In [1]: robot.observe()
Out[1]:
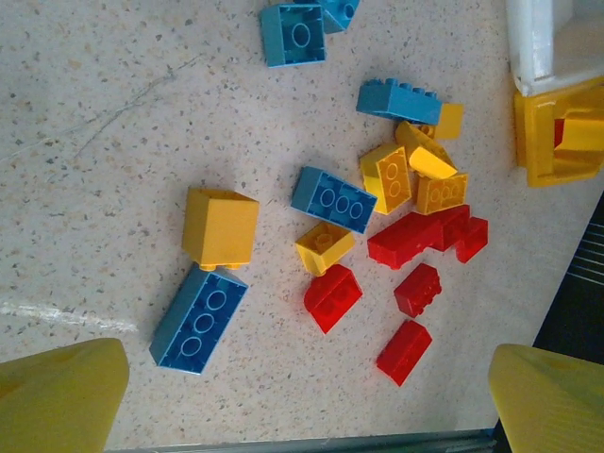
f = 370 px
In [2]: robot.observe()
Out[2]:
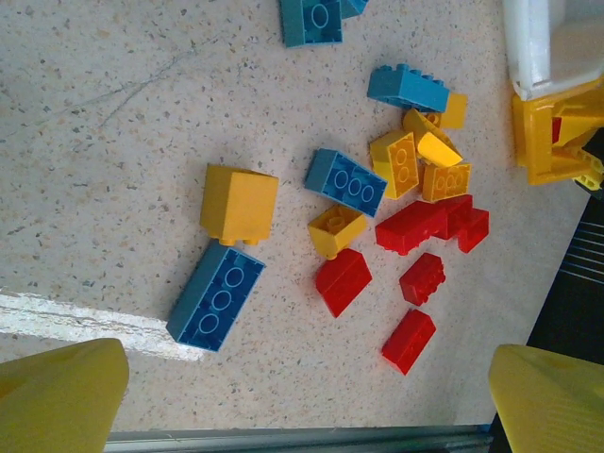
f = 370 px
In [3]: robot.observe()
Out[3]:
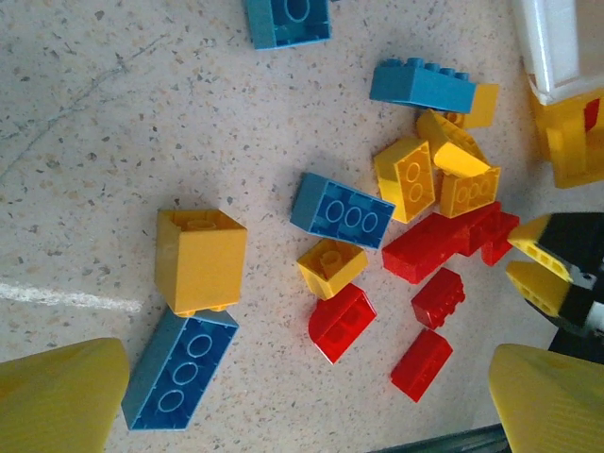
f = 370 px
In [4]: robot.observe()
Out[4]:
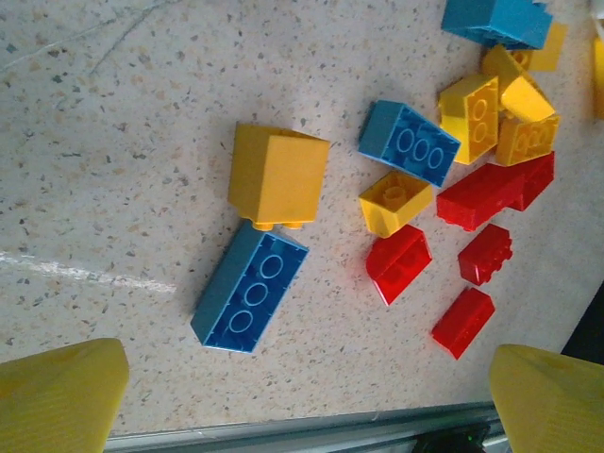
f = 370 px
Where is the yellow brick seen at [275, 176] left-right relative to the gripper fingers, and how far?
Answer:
Left 1.4cm.
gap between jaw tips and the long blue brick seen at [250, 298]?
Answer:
Around 9.9cm.
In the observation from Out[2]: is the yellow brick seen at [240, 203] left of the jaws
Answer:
Yep.
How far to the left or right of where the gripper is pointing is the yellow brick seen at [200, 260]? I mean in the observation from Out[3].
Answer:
Left 4.6cm.
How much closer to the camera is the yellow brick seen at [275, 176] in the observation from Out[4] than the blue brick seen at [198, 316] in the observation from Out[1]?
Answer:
6.7cm.
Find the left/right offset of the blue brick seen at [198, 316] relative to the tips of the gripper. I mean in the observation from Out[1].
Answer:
Left 6.6cm.
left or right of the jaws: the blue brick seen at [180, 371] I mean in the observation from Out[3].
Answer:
Left.
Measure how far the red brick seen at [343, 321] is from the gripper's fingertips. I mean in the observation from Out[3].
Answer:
Around 16.2cm.
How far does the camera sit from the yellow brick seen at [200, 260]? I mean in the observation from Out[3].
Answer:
Around 15.9cm.
